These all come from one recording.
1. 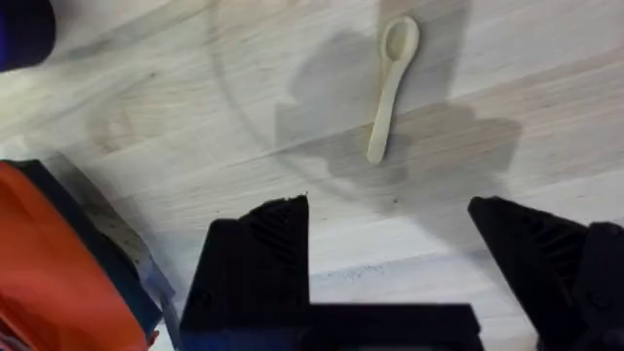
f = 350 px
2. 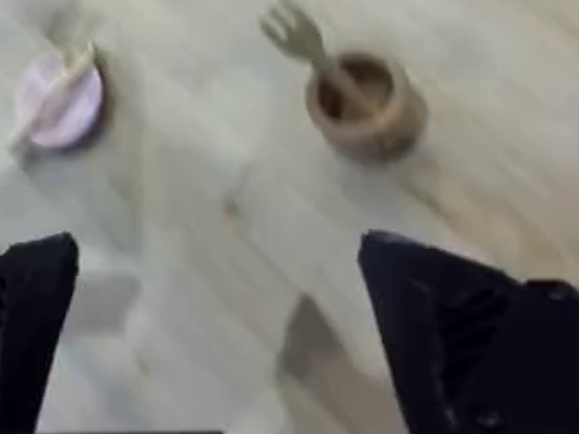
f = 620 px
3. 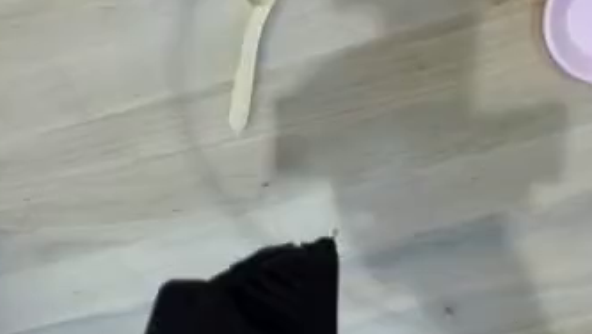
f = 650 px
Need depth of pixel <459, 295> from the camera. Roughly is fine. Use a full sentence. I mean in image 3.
Pixel <459, 295> sits 46 cm from the camera.
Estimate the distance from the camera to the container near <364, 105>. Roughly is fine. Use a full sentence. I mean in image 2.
Judging by eye, the container near <364, 105> is 39 cm from the camera.
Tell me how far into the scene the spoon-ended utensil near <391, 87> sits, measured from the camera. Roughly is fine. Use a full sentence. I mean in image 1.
The spoon-ended utensil near <391, 87> lies at roughly 27 cm from the camera.
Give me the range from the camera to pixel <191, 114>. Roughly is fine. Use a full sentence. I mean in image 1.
The range from the camera to pixel <191, 114> is 31 cm.
